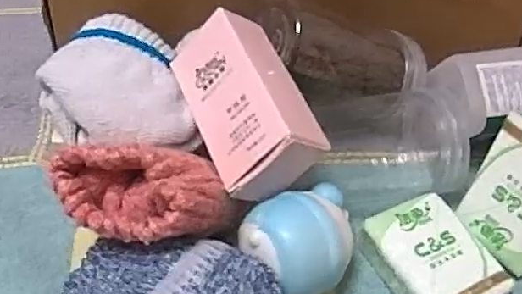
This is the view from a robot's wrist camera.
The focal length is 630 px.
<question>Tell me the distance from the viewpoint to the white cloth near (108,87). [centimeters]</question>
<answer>Estimated at 27.4 cm.</answer>
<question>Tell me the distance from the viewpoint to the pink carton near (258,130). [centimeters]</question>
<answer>Estimated at 24.4 cm.</answer>
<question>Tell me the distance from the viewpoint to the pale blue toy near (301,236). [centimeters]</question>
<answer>Estimated at 24.2 cm.</answer>
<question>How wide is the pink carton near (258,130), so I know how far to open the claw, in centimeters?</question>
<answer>Maybe 4.5 cm.</answer>
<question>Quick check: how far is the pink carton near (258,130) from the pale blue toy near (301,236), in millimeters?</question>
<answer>Looks like 45 mm.</answer>
